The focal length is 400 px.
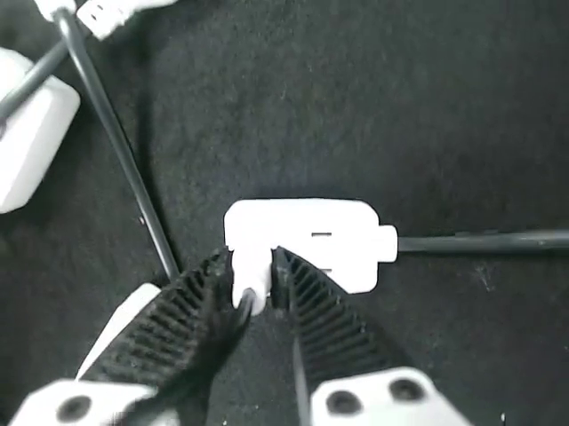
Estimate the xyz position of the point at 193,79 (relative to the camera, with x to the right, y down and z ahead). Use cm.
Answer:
(-2.8, -4.2, 13.2)

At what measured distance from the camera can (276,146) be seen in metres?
0.14

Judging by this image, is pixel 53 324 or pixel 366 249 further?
pixel 53 324

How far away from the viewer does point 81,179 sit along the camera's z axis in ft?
0.46

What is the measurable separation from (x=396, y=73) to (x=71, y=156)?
0.11 m

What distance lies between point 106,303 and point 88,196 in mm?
40

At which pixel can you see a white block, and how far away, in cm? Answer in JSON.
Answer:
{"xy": [312, 240], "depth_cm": 13.1}

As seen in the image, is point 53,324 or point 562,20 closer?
point 562,20

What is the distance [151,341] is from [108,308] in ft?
0.23

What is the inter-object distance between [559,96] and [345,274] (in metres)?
0.09

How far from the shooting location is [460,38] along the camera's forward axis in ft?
0.41

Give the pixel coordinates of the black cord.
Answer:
(116, 134)

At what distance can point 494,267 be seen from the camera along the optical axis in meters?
0.14

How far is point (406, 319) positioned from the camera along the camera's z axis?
0.15m

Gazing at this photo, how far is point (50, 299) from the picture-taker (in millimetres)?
151

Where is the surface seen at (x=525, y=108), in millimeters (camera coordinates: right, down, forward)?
(78, -31, 129)

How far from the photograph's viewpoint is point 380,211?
138 mm

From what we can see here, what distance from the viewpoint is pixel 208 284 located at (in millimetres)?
109
